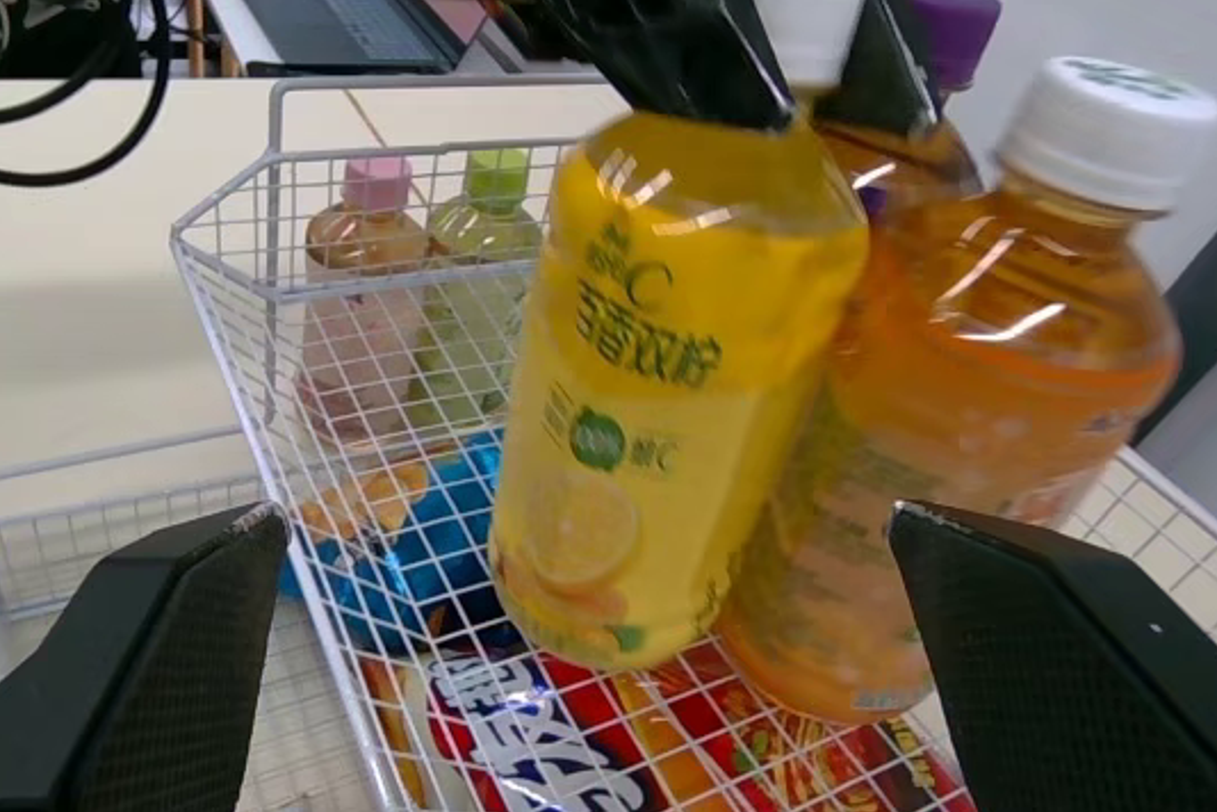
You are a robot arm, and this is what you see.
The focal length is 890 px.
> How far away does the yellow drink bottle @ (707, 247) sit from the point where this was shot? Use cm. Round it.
The z-distance from the camera to the yellow drink bottle @ (707, 247) is 15 cm.
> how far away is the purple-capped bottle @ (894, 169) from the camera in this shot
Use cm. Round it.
The z-distance from the camera to the purple-capped bottle @ (894, 169) is 19 cm.
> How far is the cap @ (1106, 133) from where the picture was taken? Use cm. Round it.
The camera is separated from the cap @ (1106, 133) by 15 cm.
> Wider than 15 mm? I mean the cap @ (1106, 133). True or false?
True
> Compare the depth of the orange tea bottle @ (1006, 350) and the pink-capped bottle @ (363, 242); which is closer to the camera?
Weighing the orange tea bottle @ (1006, 350) against the pink-capped bottle @ (363, 242) for camera distance, the nearer is the orange tea bottle.
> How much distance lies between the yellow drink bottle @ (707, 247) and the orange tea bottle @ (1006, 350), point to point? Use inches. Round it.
The segment joining the yellow drink bottle @ (707, 247) and the orange tea bottle @ (1006, 350) has a length of 3 in.
